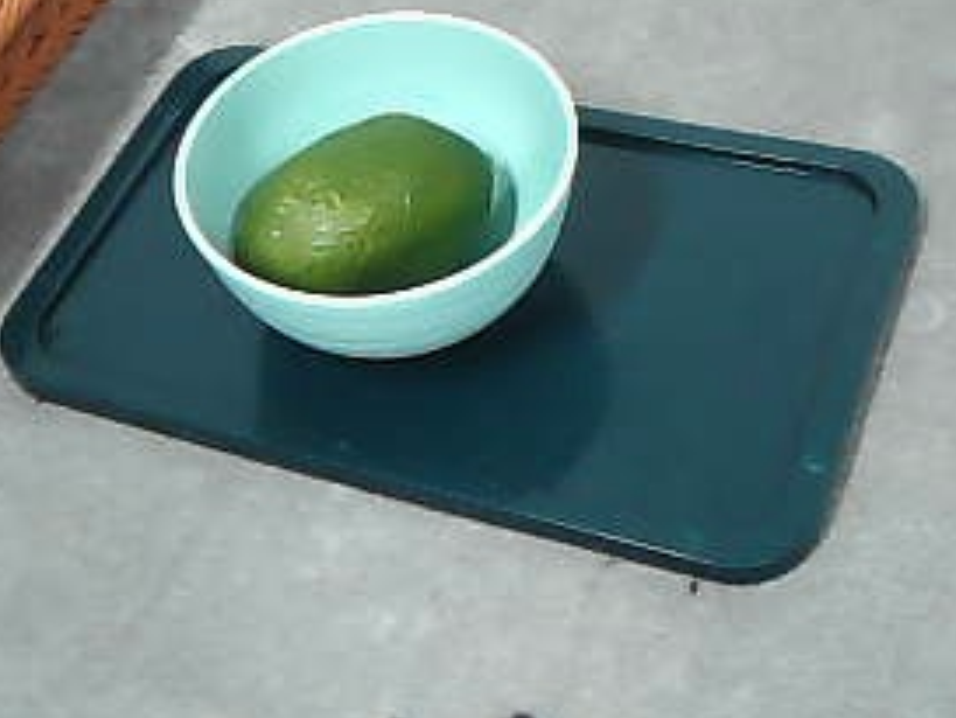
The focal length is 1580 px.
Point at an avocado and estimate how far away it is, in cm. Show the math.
Pixel: (379, 208)
Endpoints: (238, 210), (493, 197)
Span in the image = √((493 - 238)² + (210 - 197)²) = 255 px
Real span ≈ 7.6 cm
Distance = focal length · real span / span in the image = 1580 · 7.6 / 255 = 47.1 cm
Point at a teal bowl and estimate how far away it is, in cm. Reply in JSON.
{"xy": [467, 75], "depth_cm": 49.4}
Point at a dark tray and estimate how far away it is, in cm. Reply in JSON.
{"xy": [660, 408], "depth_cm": 46.3}
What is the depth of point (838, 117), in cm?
53.0
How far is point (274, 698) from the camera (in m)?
0.427
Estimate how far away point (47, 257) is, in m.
0.532
